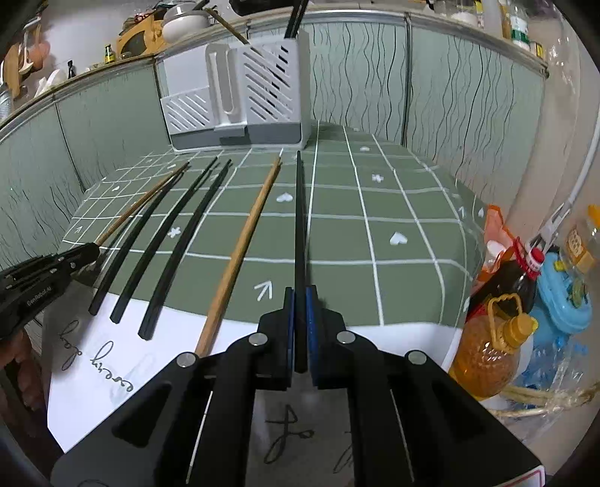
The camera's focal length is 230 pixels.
What is the depth value of the black chopstick near column 300, row 224? Round it. -> 18 cm.
From the camera's point of view, is the surface at column 248, row 350 more than 12 cm away? -> No.
From the camera, how far is the holder near column 240, row 97? Round it. -> 28 cm.
Find the real distance, not the image one, between the holder near column 240, row 97 and the surface at column 163, row 172. Round it. -> 16 cm.
